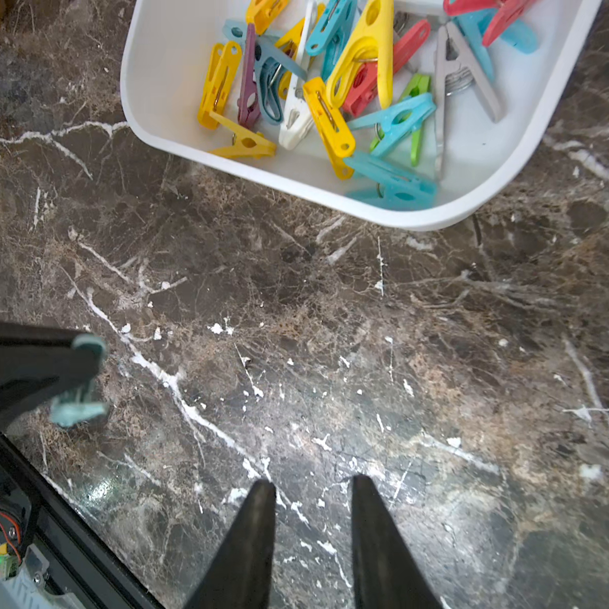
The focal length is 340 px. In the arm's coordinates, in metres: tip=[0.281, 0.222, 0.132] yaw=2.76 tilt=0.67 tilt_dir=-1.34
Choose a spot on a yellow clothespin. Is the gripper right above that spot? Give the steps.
Yellow clothespin: pixel (226, 54)
Going straight down, the gripper lands at: (397, 406)
Gap right in the image ≈ -0.110 m
Gap up in the image ≈ 0.223 m
Image right, in the arm's axes = (cos(yaw), sin(yaw)) = (cos(2.76), sin(2.76)) = (-0.928, 0.372)
Image up, in the arm's axes = (-sin(yaw), cos(yaw)) = (-0.372, -0.928)
Move = gap right × image right + gap up × image up = -0.110 × (-0.928, 0.372) + 0.223 × (-0.372, -0.928) = (0.019, -0.248) m
Target = tip + move = (0.281, 0.222) + (0.019, -0.248) = (0.300, -0.026) m
Length of the move = √(0.019² + (-0.248)²) = 0.249 m
Lined up (within 0.02 m)? 0.249 ≥ 0.02, so no
